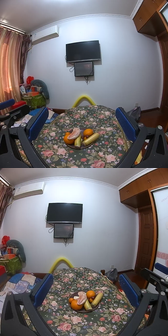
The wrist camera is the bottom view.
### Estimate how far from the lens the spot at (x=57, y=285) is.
668 millimeters.

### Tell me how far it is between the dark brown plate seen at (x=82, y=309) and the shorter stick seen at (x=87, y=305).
47 millimeters.

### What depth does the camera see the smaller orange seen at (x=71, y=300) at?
405 millimeters.

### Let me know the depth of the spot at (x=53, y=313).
308 millimeters.

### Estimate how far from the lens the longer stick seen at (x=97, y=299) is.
409 millimeters.

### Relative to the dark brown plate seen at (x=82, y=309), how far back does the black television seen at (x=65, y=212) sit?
1047 millimeters.

